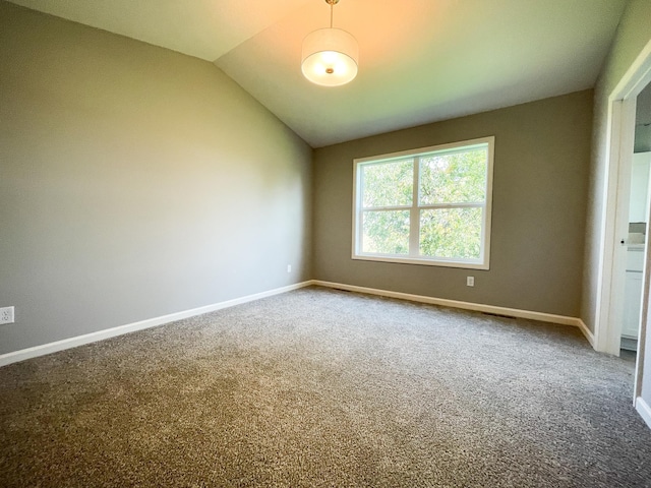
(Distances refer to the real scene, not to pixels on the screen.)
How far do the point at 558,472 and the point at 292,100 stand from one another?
3896 mm

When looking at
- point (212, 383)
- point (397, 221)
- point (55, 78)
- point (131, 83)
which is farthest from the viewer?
point (397, 221)

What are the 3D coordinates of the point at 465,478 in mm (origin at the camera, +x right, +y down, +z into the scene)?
(533, 893, 995)

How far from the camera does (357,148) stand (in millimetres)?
4082

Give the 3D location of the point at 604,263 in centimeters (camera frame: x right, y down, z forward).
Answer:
(218, 15, 204)

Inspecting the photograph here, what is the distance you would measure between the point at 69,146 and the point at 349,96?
2.76 metres

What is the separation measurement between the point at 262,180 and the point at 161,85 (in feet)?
4.84

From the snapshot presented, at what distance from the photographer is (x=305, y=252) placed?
14.7 ft

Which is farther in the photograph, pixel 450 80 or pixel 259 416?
pixel 450 80

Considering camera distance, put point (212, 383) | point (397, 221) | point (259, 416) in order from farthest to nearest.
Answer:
point (397, 221), point (212, 383), point (259, 416)

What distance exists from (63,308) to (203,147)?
6.45ft

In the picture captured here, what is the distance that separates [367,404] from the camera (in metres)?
1.44

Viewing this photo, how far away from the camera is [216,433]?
1.22 metres

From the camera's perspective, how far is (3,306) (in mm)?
1847

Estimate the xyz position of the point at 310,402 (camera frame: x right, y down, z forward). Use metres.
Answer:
(-0.08, 0.88, 1.45)

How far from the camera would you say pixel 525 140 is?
2859 millimetres

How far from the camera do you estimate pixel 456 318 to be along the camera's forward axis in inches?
113

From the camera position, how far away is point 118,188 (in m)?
2.35

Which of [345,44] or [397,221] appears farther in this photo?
[397,221]

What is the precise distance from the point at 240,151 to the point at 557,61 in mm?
3346

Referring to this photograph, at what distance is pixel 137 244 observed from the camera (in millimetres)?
2496

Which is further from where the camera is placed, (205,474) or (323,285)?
(323,285)

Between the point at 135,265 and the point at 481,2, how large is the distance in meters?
3.65
